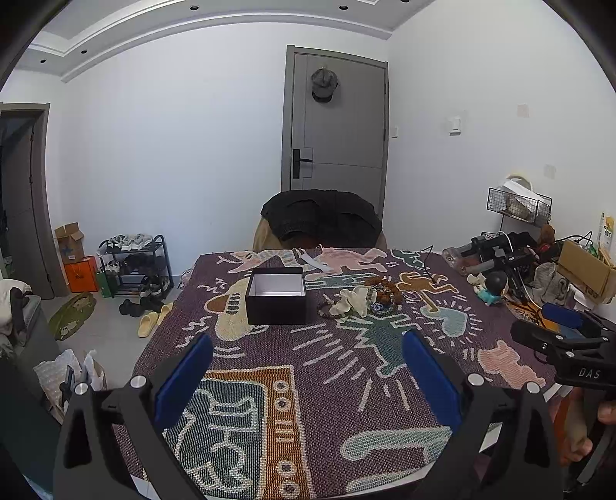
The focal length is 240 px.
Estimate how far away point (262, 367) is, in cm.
31.4
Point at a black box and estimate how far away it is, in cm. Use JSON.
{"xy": [272, 306], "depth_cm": 39.4}
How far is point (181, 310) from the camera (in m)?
0.417
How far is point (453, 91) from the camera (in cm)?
90.5
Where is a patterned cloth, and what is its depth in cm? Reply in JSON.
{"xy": [317, 409], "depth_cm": 25.3}
